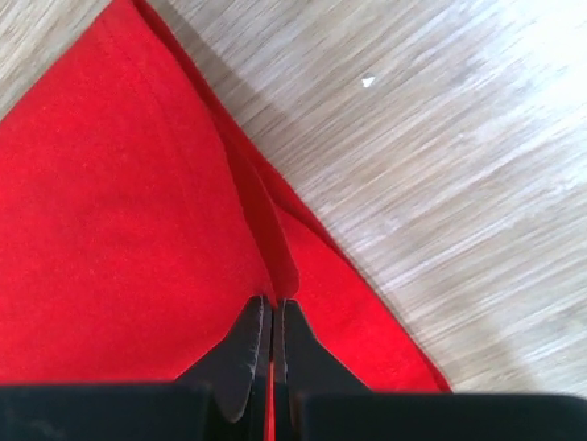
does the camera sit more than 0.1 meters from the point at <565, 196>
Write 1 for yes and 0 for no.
1
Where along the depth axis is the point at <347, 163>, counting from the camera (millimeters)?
Looks like 197 millimeters.
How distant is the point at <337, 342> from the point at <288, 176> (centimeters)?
I get 8.0 centimeters.
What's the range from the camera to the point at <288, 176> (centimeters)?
Roughly 20.2 centimeters from the viewpoint.
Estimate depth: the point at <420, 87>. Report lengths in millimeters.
The depth is 182 millimeters.
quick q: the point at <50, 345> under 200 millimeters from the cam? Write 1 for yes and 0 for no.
0
